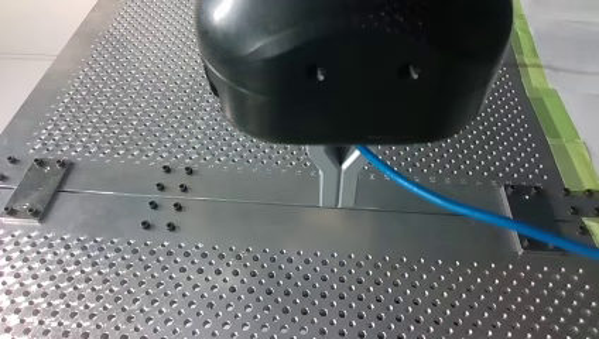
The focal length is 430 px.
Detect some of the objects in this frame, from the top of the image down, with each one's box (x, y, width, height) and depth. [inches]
green tape: [511, 0, 88, 191]; 23.7 in
metal bracket plate: [0, 158, 71, 67]; 21.3 in

